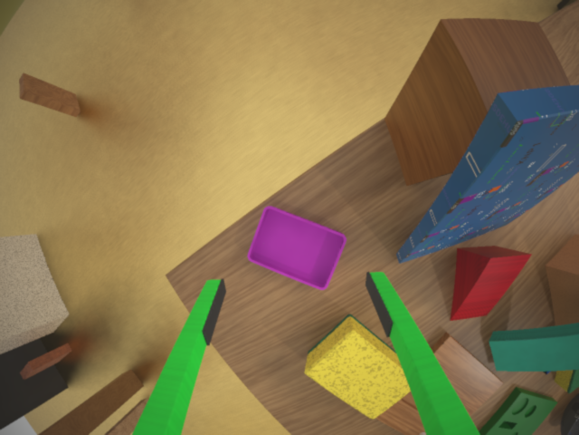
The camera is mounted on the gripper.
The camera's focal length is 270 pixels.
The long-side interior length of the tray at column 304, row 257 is 71 millimetres.
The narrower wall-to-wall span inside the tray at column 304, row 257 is 48 millimetres.
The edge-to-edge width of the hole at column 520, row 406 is 29 millimetres.
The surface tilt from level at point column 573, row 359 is 53°.
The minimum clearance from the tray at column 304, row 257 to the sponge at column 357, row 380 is 36 millimetres.
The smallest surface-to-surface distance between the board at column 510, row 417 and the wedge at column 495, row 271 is 142 millimetres.
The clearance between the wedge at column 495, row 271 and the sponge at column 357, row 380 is 58 millimetres.
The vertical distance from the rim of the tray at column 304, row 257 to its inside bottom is 11 millimetres.
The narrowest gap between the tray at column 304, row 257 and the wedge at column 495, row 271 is 110 millimetres.
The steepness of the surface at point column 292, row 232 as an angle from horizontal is 0°.
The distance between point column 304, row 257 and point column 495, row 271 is 167 millimetres.
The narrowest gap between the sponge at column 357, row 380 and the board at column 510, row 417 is 181 millimetres.
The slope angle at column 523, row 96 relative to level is 21°.
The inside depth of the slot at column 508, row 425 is 14 millimetres.
